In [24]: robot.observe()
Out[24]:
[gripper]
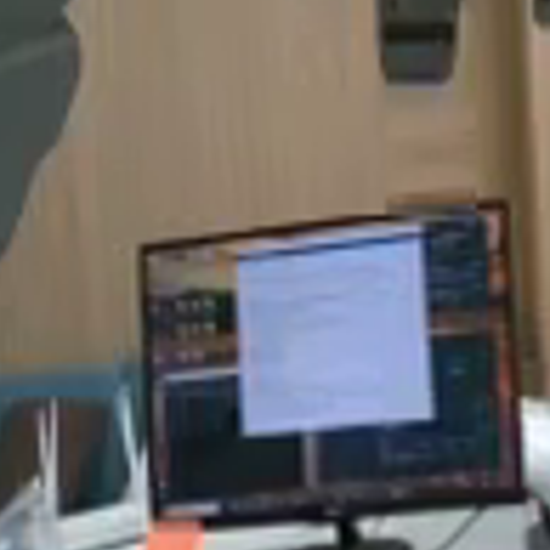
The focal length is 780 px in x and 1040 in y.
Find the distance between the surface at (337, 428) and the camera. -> About 1.10 m.
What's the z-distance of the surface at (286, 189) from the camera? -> About 2.83 m.
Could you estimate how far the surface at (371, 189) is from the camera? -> About 2.79 m.
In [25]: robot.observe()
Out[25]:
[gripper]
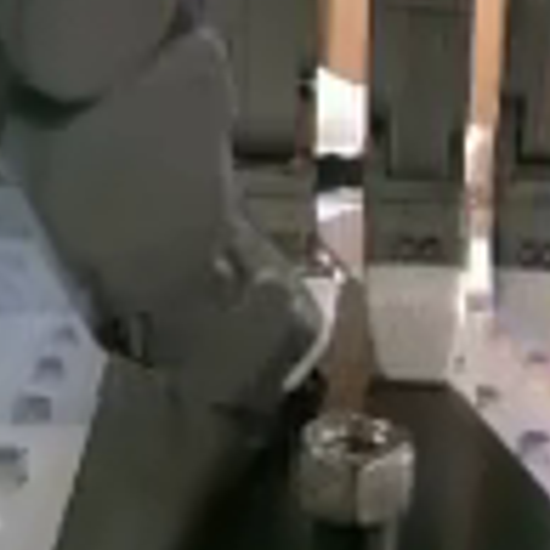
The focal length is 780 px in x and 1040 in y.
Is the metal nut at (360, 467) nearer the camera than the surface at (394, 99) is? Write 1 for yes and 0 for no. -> 1
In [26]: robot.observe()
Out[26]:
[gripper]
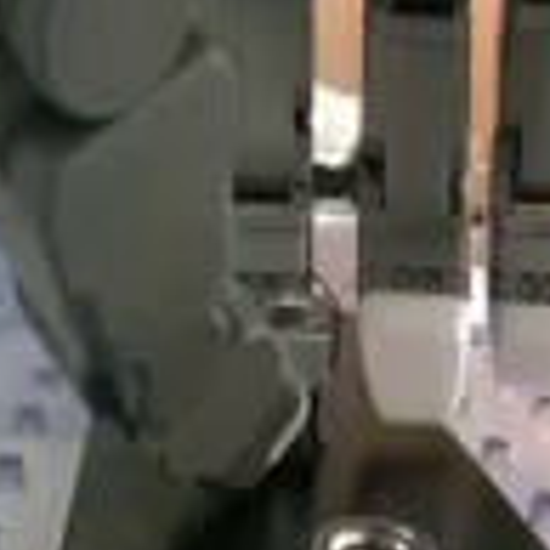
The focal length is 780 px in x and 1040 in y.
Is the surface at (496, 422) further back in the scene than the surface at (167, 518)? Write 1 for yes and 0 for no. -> 1
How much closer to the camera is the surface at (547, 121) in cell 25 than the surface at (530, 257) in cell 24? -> 2.47 m.
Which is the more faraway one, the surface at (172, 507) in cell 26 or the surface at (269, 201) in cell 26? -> The surface at (269, 201) in cell 26.
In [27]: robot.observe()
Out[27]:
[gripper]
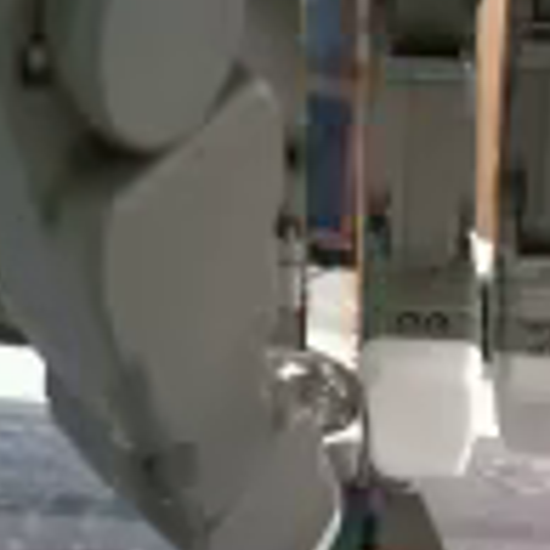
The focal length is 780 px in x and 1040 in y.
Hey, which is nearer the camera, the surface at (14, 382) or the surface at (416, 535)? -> The surface at (416, 535).
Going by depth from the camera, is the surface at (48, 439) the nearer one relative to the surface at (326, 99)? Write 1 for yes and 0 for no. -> 1
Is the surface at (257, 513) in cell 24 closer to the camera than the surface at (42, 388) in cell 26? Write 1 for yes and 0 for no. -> 0
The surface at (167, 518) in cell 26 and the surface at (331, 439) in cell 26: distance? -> About 0.04 m.
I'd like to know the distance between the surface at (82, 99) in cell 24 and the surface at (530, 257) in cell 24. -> About 1.65 m.
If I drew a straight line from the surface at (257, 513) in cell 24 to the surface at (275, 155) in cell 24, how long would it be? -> About 1.80 m.
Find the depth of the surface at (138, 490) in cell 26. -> About 0.13 m.
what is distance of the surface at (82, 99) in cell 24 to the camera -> About 2.92 m.
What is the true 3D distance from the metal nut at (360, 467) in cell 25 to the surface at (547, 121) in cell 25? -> About 0.10 m.
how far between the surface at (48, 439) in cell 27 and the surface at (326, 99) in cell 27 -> About 0.73 m.
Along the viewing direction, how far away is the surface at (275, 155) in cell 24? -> About 2.83 m.
